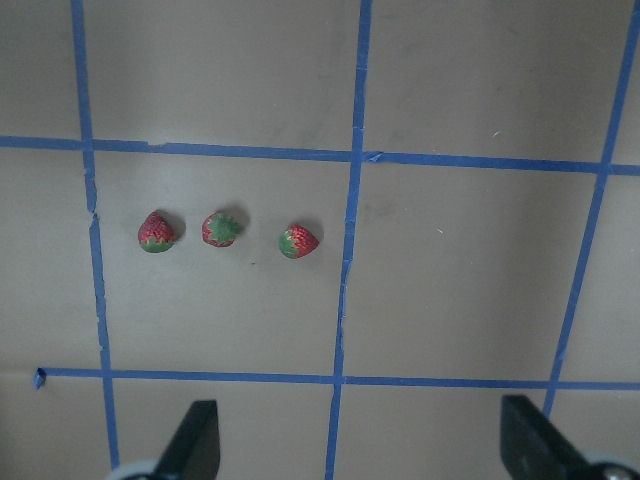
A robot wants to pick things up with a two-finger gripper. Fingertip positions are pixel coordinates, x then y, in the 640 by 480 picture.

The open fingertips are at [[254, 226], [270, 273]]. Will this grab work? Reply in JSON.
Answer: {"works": false, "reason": "misses"}

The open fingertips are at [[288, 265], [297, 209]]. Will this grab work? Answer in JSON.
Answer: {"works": true}

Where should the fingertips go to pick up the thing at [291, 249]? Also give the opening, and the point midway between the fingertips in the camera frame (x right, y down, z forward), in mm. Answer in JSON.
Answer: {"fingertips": [[287, 214], [306, 260]], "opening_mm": 49, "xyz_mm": [-23, -4, 437]}

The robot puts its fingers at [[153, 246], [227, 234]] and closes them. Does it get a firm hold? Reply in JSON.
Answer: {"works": false, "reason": "finger_hits_object"}

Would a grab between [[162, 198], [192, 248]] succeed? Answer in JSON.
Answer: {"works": false, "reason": "slips"}

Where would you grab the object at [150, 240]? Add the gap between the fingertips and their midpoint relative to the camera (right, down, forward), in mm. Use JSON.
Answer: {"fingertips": [[138, 210], [181, 252]], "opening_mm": 54, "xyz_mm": [-150, -10, 431]}

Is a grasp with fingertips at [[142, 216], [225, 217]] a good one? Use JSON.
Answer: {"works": false, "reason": "finger_hits_object"}

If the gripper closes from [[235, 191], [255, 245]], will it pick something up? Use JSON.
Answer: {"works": false, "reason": "slips"}

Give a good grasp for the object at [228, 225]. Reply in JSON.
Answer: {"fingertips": [[197, 211], [245, 242]]}

